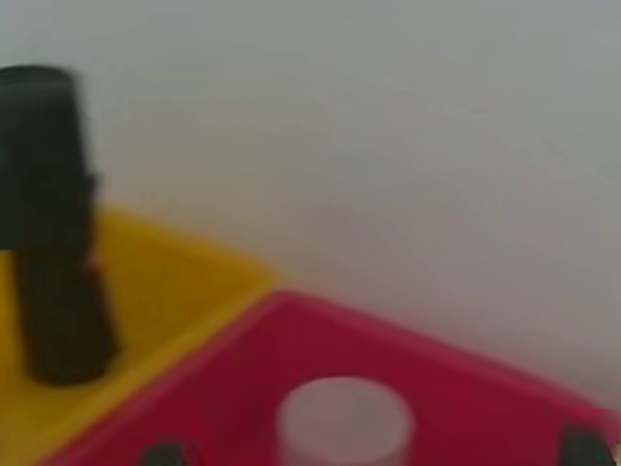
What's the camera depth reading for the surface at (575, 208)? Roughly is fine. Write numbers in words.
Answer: thirty-nine centimetres
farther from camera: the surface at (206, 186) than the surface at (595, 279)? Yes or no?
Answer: yes
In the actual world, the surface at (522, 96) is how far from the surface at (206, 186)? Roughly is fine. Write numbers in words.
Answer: twenty centimetres
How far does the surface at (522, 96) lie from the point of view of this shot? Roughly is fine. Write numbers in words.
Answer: thirty-eight centimetres
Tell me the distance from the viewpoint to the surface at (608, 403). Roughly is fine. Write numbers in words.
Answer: forty-two centimetres
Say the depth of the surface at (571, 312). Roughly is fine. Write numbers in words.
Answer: forty-one centimetres
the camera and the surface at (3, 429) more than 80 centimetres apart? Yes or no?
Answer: no
